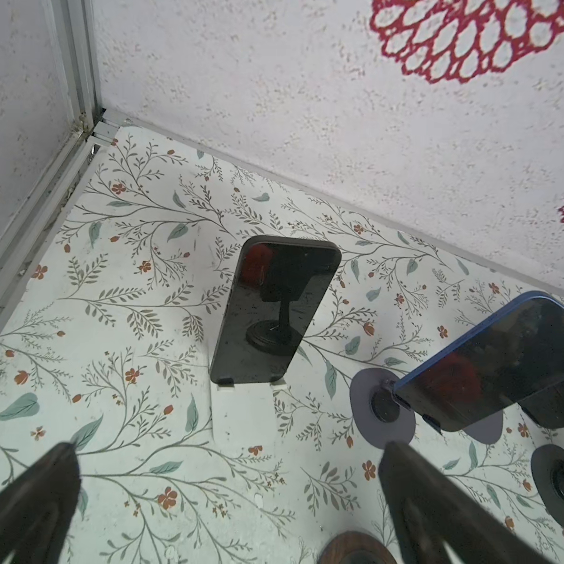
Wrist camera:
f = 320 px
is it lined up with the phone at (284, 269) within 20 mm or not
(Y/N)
N.
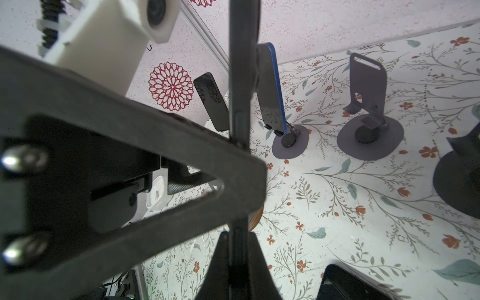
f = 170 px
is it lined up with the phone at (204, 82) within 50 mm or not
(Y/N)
N.
